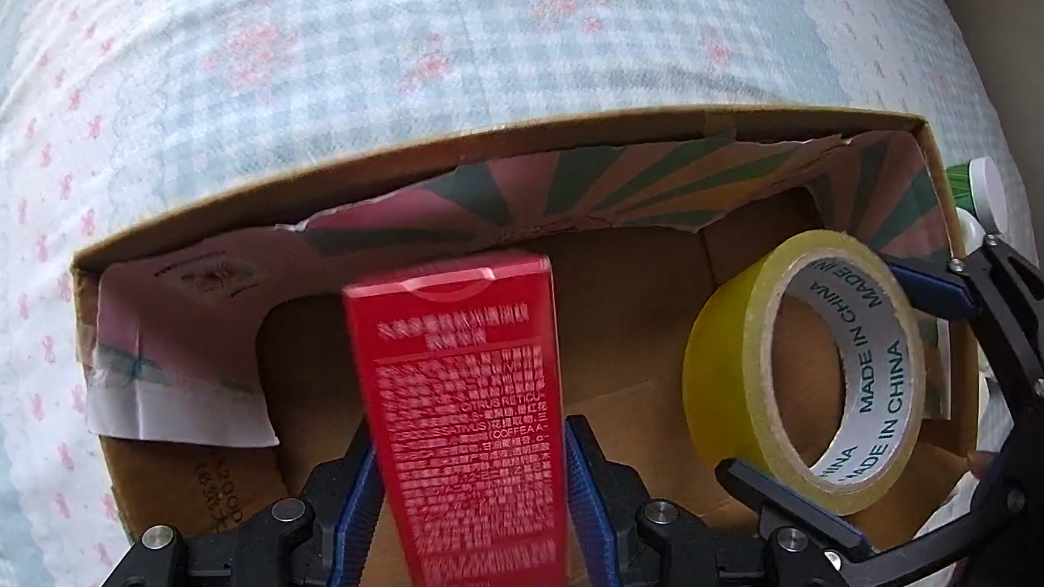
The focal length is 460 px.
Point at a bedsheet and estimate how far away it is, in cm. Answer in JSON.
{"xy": [210, 22], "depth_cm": 18.7}
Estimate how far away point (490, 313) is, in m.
0.083
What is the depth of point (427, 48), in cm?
19.4
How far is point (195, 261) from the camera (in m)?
0.109
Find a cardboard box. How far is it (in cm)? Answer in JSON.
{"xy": [614, 313], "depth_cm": 19.2}
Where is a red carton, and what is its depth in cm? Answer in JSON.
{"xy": [453, 343], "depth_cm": 8.3}
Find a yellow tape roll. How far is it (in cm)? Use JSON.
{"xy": [729, 404], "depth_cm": 11.7}
